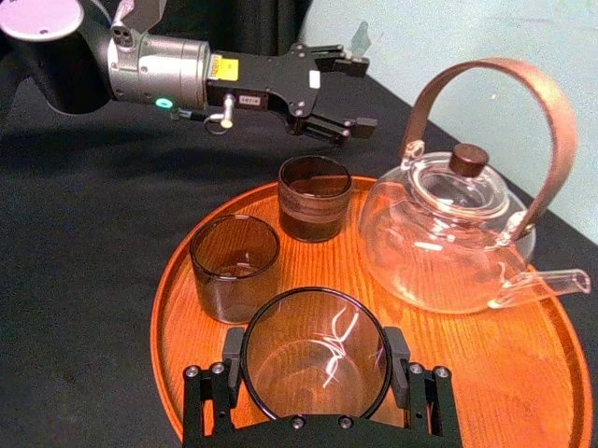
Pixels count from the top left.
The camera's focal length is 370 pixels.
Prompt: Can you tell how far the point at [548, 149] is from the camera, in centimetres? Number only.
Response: 43.9

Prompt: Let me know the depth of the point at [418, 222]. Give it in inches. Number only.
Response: 11.3

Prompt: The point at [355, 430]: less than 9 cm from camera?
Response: no

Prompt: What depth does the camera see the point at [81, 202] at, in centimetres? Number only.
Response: 39.6

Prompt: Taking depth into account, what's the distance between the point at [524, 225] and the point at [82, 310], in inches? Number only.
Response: 13.4

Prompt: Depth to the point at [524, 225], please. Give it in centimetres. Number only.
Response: 24.8

